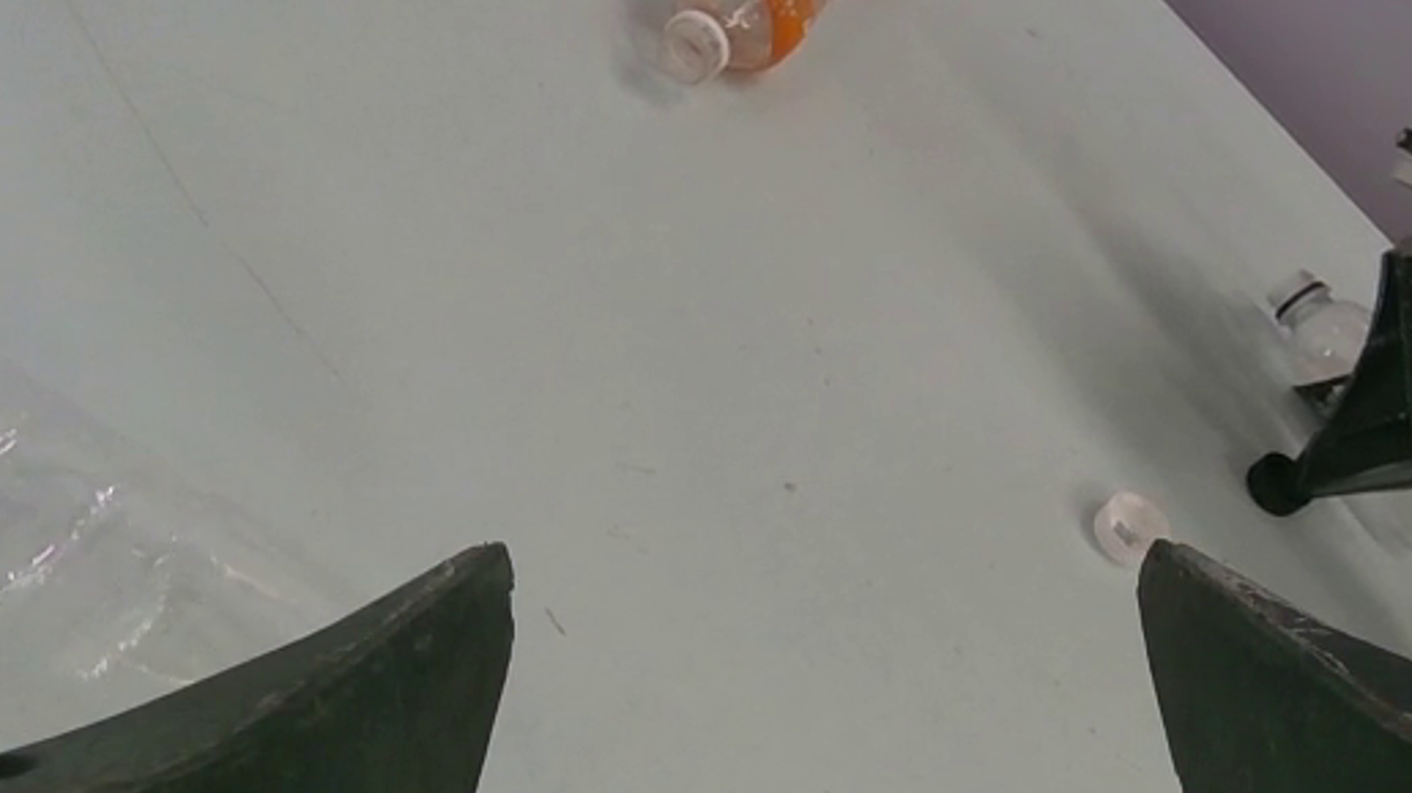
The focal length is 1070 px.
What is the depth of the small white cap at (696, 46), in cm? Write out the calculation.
Actual span: about 3.2 cm
Endpoints: (696, 9), (696, 83)
Span in pixels = 83 - 9 = 74 px
Distance = focal length * actual span / span in pixels = 1070 * 3.2 / 74 = 46.3 cm
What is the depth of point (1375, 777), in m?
0.09
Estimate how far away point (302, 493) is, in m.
0.33
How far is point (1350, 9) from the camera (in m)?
0.75
